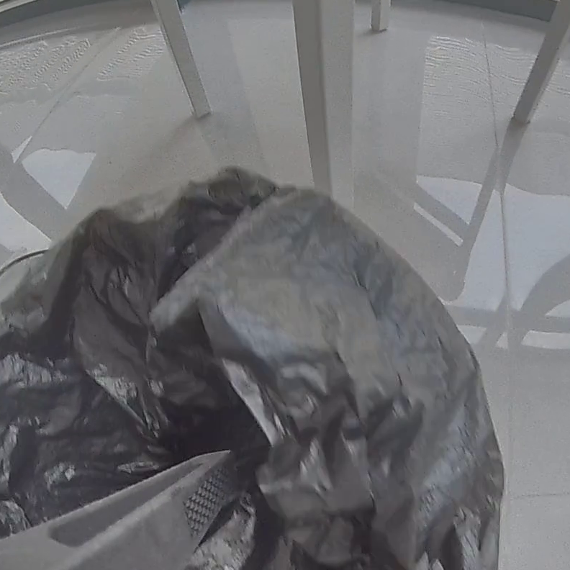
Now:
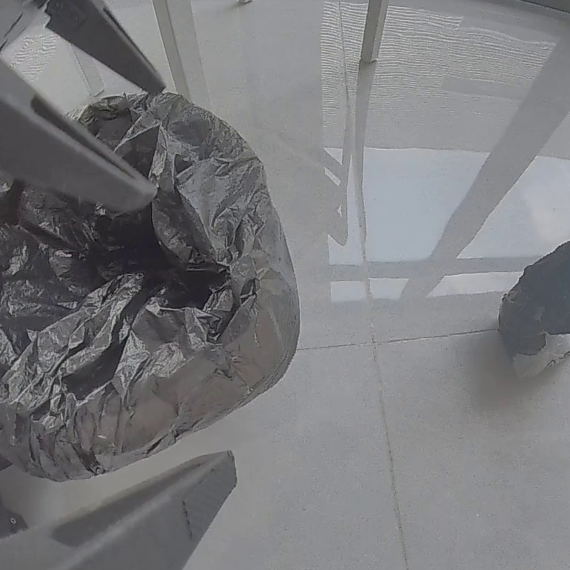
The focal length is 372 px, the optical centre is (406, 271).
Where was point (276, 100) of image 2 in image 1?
[415, 157]
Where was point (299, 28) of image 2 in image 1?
[442, 68]
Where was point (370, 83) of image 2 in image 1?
[525, 149]
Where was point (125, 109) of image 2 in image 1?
[243, 210]
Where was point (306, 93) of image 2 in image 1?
[452, 152]
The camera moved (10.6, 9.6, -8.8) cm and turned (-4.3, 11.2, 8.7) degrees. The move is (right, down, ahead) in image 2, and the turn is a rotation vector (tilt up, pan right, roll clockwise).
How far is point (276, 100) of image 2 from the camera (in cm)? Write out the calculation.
Same point in image 1: (415, 157)
Lens distortion: too large to triangulate
Estimated depth ≈ 55.9 cm
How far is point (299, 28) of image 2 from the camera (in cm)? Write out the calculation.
Same point in image 1: (442, 68)
Lens distortion: too large to triangulate
Estimated depth ≈ 64.8 cm
